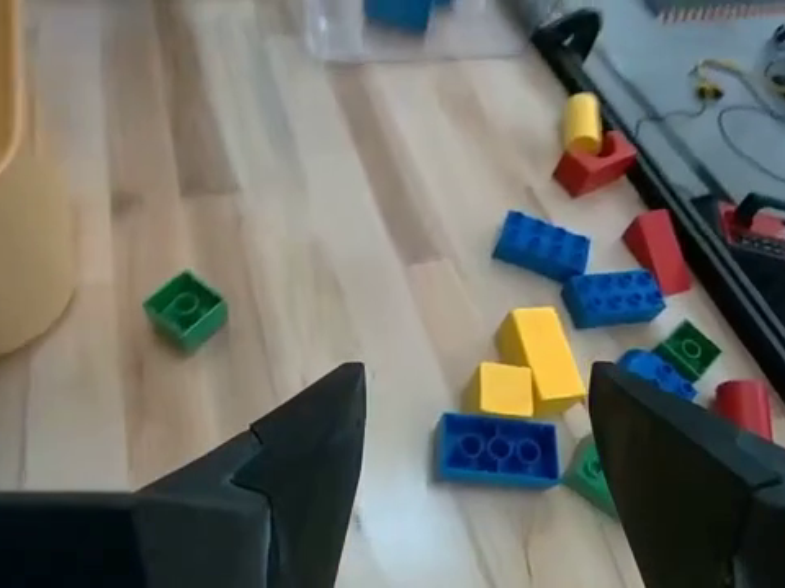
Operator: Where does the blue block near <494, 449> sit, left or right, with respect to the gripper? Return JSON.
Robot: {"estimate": "right"}
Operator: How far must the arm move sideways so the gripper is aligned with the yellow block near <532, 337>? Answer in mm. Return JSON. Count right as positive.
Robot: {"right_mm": 53}
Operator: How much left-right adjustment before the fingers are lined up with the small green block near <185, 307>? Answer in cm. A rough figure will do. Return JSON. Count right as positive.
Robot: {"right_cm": -15}
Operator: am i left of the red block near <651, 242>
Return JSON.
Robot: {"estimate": true}
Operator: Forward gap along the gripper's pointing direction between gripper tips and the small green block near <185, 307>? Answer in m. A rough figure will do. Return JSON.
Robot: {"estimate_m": 0.18}
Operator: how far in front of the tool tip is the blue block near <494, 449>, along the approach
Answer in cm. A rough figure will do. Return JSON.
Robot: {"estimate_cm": 14}
